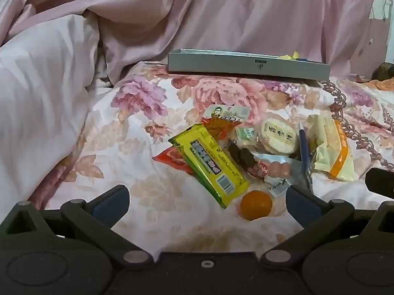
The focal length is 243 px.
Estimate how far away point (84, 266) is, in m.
0.05
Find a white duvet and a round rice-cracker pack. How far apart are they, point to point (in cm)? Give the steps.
White duvet: at (10, 106), depth ~ 18.3 cm
Round rice-cracker pack: at (279, 136), depth ~ 37.1 cm
Gap across the image ~ 31.2 cm
Depth gap = 37.1 - 18.3 = 18.8 cm
Total distance = sqrt(gap across the image**2 + depth gap**2) = sqrt(31.2**2 + 18.8**2) = 36.4 cm
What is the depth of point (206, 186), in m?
0.29
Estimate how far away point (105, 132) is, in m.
0.39
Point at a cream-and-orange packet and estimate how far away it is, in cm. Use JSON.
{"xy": [332, 149], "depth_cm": 32.2}
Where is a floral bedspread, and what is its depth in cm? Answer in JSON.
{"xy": [146, 177], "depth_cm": 30.0}
